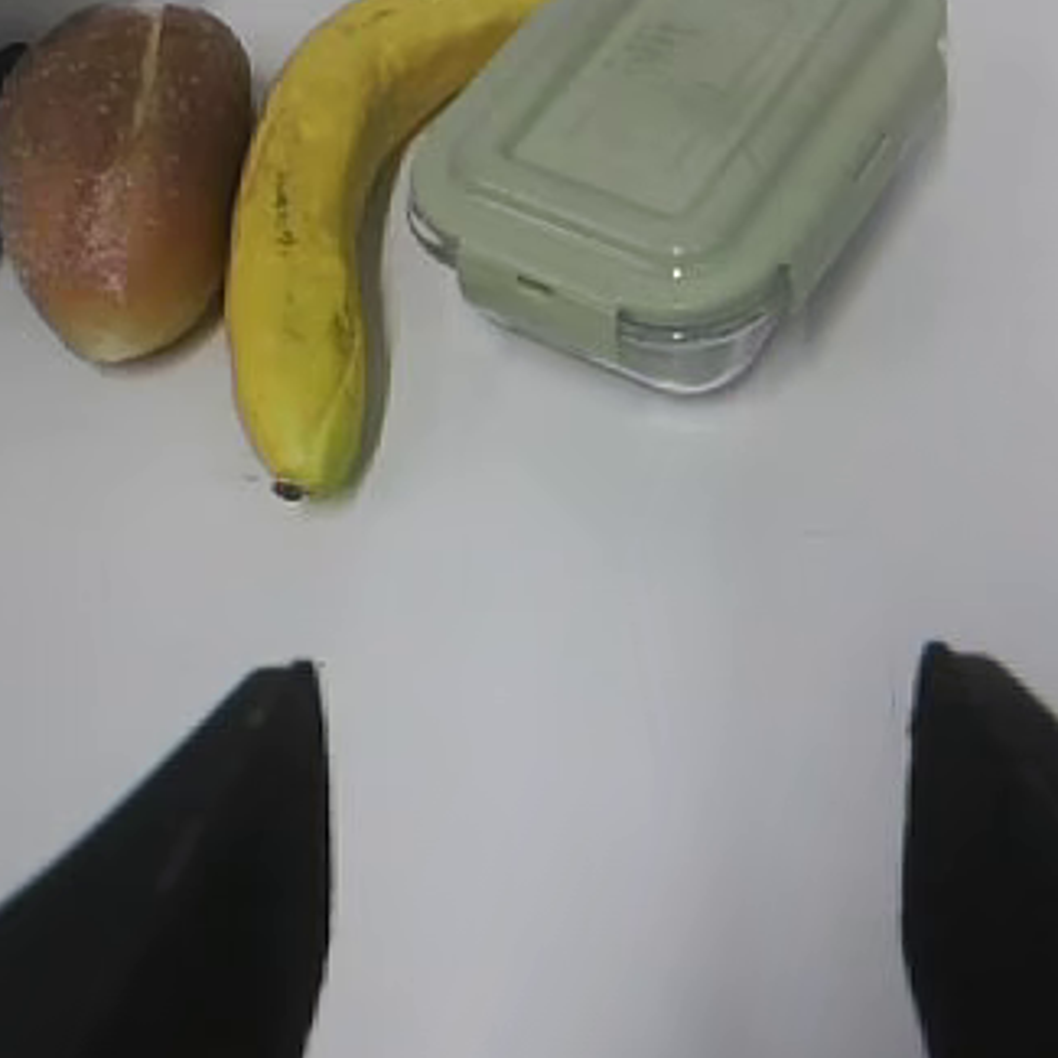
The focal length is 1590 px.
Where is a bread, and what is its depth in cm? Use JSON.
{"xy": [125, 109], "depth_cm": 41.7}
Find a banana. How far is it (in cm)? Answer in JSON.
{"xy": [408, 43], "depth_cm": 46.4}
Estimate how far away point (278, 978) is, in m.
0.10
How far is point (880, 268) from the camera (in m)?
0.44
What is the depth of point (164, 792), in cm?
9.6
